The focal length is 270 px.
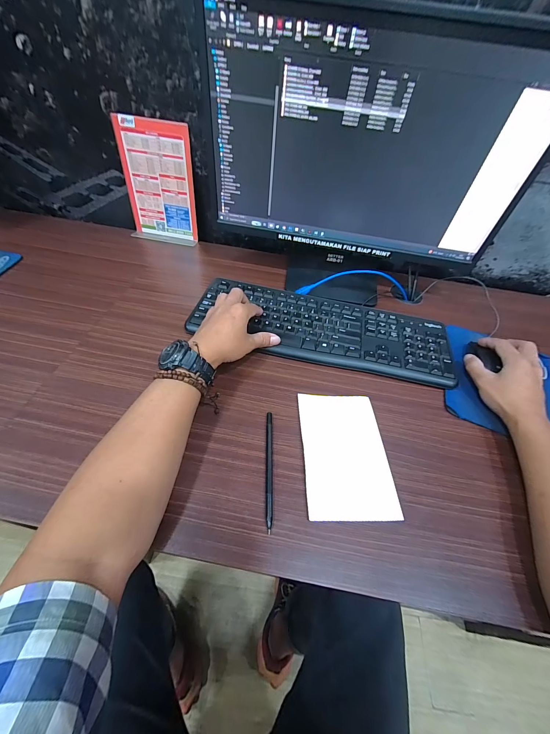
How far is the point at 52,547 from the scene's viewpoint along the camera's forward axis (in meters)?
0.20

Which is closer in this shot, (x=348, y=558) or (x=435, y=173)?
(x=348, y=558)

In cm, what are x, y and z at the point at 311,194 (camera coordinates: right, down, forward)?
(6.4, -30.0, 47.5)

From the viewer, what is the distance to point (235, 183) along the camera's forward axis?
0.48 meters

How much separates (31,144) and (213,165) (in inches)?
18.25

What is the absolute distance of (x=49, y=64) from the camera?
0.49 m

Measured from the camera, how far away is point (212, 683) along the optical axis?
0.72m

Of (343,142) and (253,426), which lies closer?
(253,426)

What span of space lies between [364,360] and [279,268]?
311 mm

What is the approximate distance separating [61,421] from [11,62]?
2.181 feet

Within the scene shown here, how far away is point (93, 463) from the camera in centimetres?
24.8

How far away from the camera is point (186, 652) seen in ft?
2.25

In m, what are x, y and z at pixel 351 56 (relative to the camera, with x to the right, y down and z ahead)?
(0.098, -0.395, 0.349)

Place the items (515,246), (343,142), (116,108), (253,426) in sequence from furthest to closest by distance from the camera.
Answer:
(515,246) > (116,108) > (343,142) > (253,426)

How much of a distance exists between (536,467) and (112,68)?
0.88 metres

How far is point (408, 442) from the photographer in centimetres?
36.8

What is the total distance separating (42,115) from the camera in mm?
548

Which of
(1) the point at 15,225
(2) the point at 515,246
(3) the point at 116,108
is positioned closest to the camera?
(3) the point at 116,108

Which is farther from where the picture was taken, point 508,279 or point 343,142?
point 508,279

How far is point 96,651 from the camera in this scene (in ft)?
0.60

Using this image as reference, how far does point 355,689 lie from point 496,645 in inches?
28.64

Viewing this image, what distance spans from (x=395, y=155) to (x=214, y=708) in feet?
4.17

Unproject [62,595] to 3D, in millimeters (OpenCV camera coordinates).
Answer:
(-146, 157, 189)
